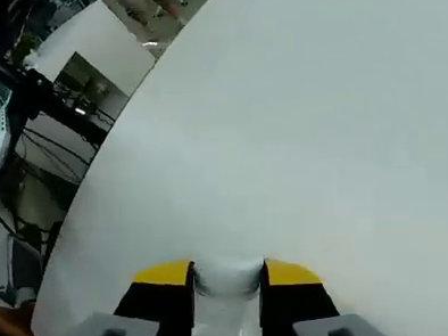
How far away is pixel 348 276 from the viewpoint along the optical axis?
0.142 meters

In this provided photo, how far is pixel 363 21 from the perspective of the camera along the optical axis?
0.212 m

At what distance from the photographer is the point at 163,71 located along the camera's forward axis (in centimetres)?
33.7

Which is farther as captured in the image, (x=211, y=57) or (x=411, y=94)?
(x=211, y=57)

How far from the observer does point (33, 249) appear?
34.29 inches

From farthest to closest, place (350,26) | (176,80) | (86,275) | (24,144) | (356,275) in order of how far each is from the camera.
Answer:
(24,144)
(176,80)
(86,275)
(350,26)
(356,275)

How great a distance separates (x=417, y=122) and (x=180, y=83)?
0.922ft

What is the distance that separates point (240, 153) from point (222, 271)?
0.136 meters

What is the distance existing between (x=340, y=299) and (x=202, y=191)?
6.01 inches

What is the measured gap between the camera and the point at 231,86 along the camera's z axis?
0.853ft

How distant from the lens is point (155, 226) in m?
0.233

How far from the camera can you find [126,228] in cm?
24.9

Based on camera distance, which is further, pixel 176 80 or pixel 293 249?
pixel 176 80

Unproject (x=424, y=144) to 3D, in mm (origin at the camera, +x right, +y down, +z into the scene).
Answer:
(164, -16, 144)

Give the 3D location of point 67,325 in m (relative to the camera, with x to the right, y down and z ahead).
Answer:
(-0.223, 0.232, 0.235)

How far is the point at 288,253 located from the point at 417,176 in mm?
119

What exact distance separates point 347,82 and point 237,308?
0.725 ft

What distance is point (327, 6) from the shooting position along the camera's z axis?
24.3 cm

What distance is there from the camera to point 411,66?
0.167 m

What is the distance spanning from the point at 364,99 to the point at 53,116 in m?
0.483

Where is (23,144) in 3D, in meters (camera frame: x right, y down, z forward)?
(-1.287, -0.121, 1.136)

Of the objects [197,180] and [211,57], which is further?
[211,57]

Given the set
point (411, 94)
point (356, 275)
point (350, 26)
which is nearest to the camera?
point (356, 275)
